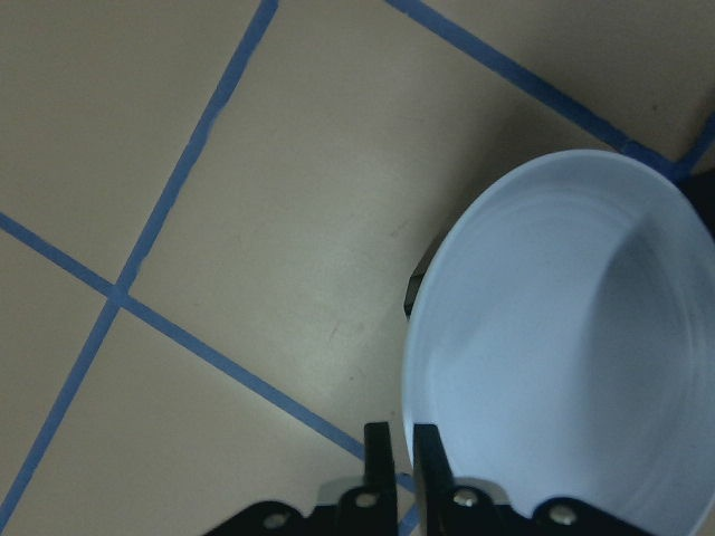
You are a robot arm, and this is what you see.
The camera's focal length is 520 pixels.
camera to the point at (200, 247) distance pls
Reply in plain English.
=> Approximately 320 mm.
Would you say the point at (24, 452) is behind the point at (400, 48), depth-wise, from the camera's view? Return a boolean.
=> true
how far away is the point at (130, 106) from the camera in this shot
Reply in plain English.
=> Around 310 mm.
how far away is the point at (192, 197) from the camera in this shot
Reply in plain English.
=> The point at (192, 197) sits about 315 mm away.
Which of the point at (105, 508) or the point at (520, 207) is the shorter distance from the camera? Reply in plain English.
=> the point at (520, 207)
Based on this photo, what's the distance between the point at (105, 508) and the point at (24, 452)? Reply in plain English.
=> I'd say 69 mm.
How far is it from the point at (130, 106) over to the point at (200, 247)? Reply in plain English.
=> ~93 mm
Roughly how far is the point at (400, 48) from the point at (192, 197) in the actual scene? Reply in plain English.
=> My estimate is 149 mm.
